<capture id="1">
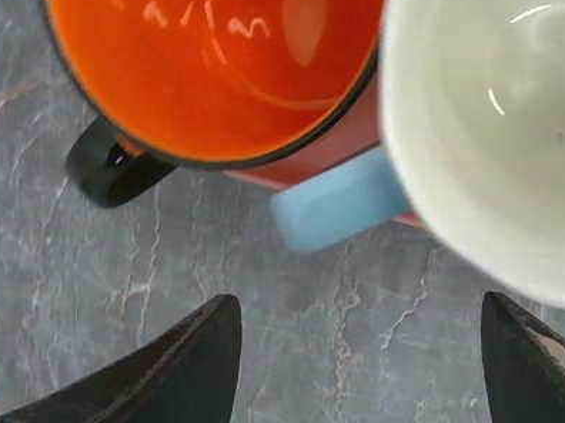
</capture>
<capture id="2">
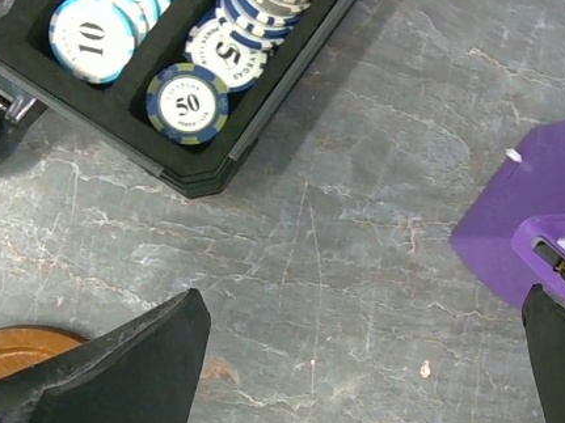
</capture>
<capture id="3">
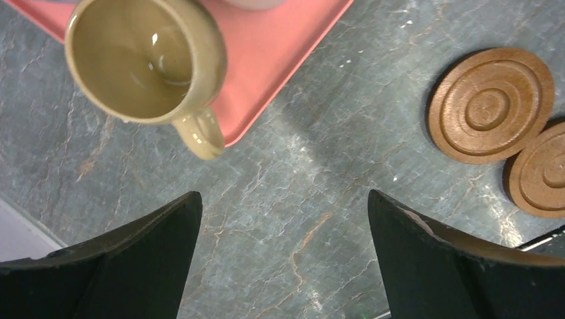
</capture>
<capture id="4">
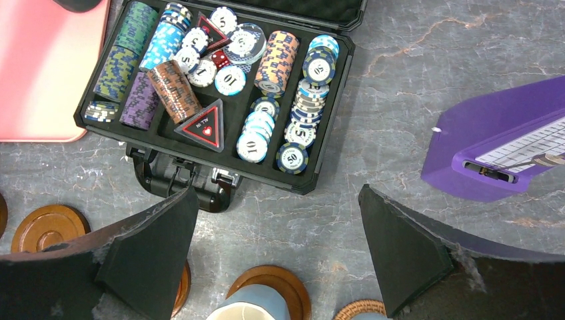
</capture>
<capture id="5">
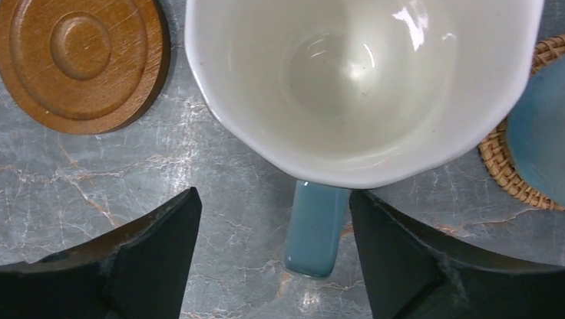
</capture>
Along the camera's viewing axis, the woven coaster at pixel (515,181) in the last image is 0.187 metres out.
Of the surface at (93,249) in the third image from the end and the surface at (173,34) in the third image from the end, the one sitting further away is the surface at (173,34) in the third image from the end.
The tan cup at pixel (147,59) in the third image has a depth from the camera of 0.262 metres.
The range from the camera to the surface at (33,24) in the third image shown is 0.263 metres.
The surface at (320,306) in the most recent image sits 0.211 metres from the camera.
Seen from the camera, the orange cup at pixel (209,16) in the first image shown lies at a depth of 0.222 metres.
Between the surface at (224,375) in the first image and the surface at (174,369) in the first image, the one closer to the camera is the surface at (174,369) in the first image.
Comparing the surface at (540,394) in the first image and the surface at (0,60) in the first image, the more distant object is the surface at (0,60) in the first image.
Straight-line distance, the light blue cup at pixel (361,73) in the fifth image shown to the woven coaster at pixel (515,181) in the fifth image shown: 0.106 metres.
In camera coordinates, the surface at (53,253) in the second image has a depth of 0.327 metres.
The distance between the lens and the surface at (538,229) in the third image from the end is 0.324 metres.
